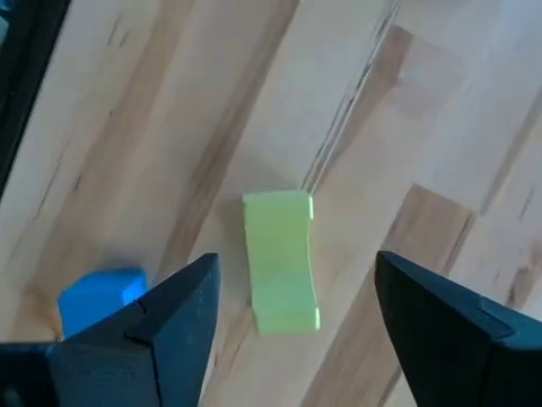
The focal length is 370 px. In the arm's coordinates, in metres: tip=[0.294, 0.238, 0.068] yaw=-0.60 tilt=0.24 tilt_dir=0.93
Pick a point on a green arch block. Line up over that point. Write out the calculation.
Green arch block: at (280, 262)
Going straight down, the gripper lands at: (289, 232)
Gap right in the picture ≈ -0.004 m
Gap up in the picture ≈ -0.014 m
Picture right, in the arm's axes = (cos(yaw), sin(yaw)) = (cos(-0.60), sin(-0.60)) = (0.825, -0.565)
Picture up, in the arm's axes = (-sin(yaw), cos(yaw)) = (0.565, 0.825)
Move = gap right × picture right + gap up × picture up = -0.004 × (0.825, -0.565) + (-0.014) × (0.565, 0.825) = (-0.011, -0.009) m
Goal = tip + move = (0.294, 0.238) + (-0.011, -0.009) = (0.283, 0.229) m
Distance to move = √((-0.011)² + (-0.009)²) = 0.014 m
Lined up before moving (within 0.02 m)? 0.014 < 0.02, so yes
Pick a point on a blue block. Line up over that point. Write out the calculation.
Blue block: at (102, 304)
Going straight down, the gripper lands at: (289, 232)
Gap right in the picture ≈ -0.080 m
Gap up in the picture ≈ -0.030 m
Picture right, in the arm's axes = (cos(yaw), sin(yaw)) = (cos(-0.60), sin(-0.60)) = (0.825, -0.565)
Picture up, in the arm's axes = (-sin(yaw), cos(yaw)) = (0.565, 0.825)
Move = gap right × picture right + gap up × picture up = -0.080 × (0.825, -0.565) + (-0.030) × (0.565, 0.825) = (-0.083, 0.020) m
Goal = tip + move = (0.294, 0.238) + (-0.083, 0.020) = (0.211, 0.258) m
Distance to move = √((-0.083)² + 0.020²) = 0.085 m
Lined up before moving (within 0.02 m)? 0.085 ≥ 0.02, so no
